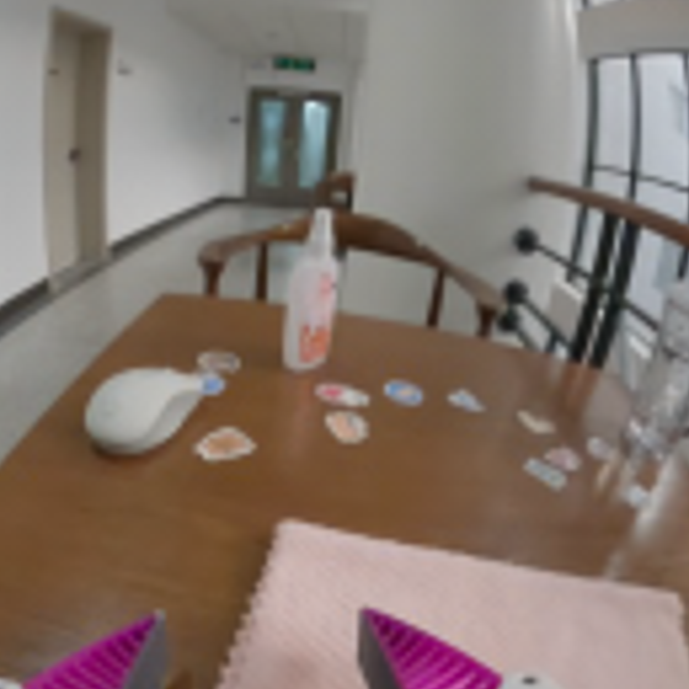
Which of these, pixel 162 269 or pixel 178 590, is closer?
pixel 178 590

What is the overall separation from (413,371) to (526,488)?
189 mm

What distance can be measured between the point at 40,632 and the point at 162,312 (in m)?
0.436

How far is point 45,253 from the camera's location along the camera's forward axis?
2.542 m

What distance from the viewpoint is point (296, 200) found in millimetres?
7160

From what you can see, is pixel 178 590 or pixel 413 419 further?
pixel 413 419

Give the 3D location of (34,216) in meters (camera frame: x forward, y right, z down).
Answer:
(2.356, -1.826, -0.898)

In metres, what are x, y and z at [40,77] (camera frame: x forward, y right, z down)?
(2.072, -1.703, -1.811)

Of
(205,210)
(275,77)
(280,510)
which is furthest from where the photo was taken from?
(275,77)

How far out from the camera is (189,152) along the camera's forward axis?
16.888ft

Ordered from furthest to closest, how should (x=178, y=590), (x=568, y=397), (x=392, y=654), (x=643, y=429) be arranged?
1. (x=568, y=397)
2. (x=643, y=429)
3. (x=178, y=590)
4. (x=392, y=654)

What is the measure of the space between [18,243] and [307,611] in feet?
9.298

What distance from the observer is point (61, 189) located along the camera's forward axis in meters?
2.949

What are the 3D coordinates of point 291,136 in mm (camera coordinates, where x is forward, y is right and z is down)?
(6811, -675, -3310)

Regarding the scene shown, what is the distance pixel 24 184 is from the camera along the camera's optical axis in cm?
218.0

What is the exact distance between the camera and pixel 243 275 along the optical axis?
3.799 m

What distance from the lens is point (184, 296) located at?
2.001ft

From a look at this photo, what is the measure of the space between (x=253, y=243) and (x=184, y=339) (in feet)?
2.155

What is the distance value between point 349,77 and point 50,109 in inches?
198.27

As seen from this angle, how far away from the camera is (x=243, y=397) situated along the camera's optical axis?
389 millimetres

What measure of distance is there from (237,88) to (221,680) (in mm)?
7910

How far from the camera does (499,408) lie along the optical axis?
1.491 ft

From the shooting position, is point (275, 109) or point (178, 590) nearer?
point (178, 590)
